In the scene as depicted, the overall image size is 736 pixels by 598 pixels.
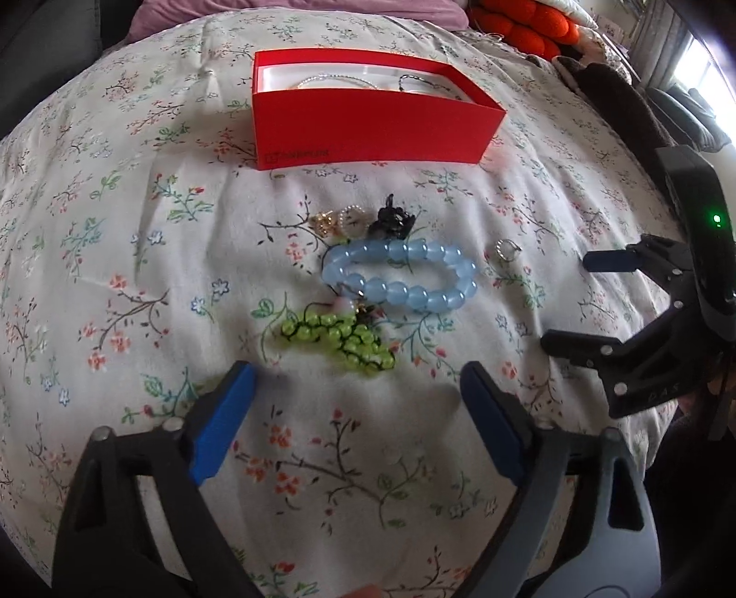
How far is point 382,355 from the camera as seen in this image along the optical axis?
0.12 m

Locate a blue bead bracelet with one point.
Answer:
[400, 276]

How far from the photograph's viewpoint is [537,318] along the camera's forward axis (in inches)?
5.74

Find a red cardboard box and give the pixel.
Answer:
[368, 134]

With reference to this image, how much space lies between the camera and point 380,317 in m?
0.14

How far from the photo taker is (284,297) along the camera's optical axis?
5.11 inches

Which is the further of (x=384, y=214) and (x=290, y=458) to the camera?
(x=384, y=214)

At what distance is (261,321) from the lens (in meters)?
0.12

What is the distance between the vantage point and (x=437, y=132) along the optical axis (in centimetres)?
17.2

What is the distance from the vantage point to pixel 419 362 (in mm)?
124

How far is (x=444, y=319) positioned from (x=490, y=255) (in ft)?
0.19

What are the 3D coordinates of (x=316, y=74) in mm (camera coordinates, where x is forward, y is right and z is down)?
(173, -31, -168)

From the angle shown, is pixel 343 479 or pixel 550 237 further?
pixel 550 237

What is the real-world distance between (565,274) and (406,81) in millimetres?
199

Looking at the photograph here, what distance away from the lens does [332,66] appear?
0.18 metres

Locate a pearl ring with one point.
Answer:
(338,220)

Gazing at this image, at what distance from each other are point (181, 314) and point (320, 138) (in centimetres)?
12.9

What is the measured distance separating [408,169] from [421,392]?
0.15 metres

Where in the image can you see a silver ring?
(506, 251)

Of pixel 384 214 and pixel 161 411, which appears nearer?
pixel 161 411

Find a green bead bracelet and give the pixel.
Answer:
(343, 338)

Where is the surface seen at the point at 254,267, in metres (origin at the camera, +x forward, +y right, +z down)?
(0.132, -0.050, -0.011)
